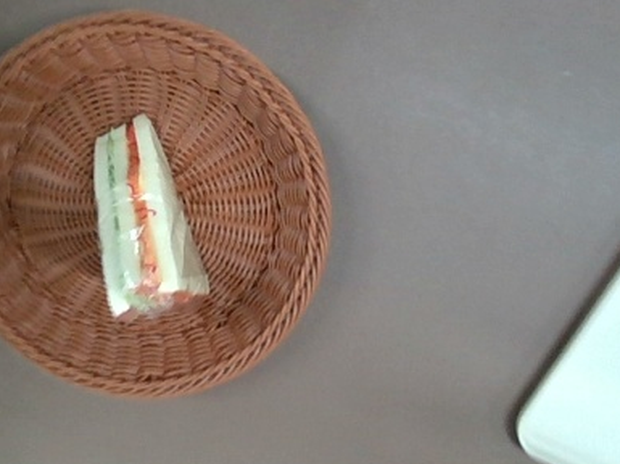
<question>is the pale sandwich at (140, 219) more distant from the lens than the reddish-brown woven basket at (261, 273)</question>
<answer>No.</answer>
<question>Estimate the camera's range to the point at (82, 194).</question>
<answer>495 mm.</answer>
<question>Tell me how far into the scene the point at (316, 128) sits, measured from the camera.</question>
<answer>512 mm.</answer>
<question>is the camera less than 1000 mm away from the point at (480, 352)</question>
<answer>Yes.</answer>
